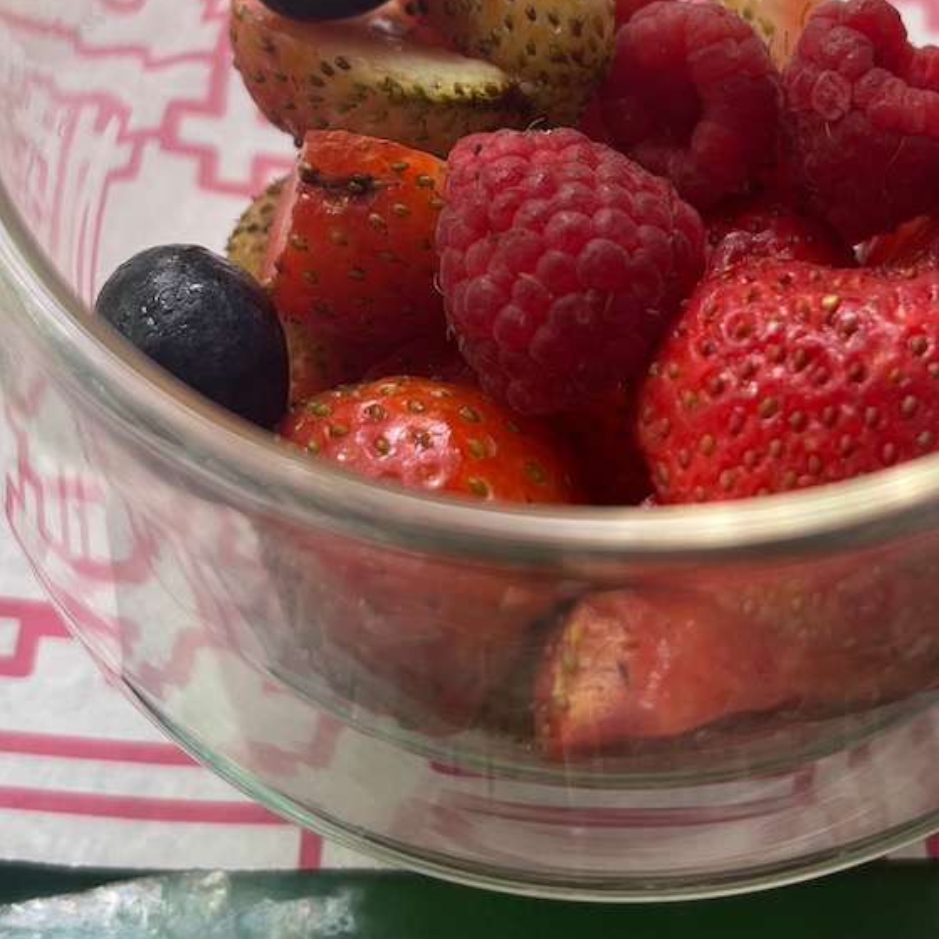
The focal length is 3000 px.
Query: Estimate depth: the raspberry located at [560, 266].
Result: Its depth is about 0.214 metres.
Query: Estimate depth: the strawberry located at [830, 377].
Result: Its depth is about 0.209 metres.
Query: Estimate depth: point [807, 306].
Result: Its depth is about 0.214 metres.
Query: Estimate depth: point [335, 780].
Result: Its depth is about 0.219 metres.
Query: Estimate depth: point [593, 550].
Result: Its depth is about 0.188 metres.
Query: Estimate depth: point [624, 56].
Result: Its depth is about 0.244 metres.
Query: how far between the strawberry located at [830, 377] and the raspberry located at [560, 266]
Result: Close to 0.021 metres.
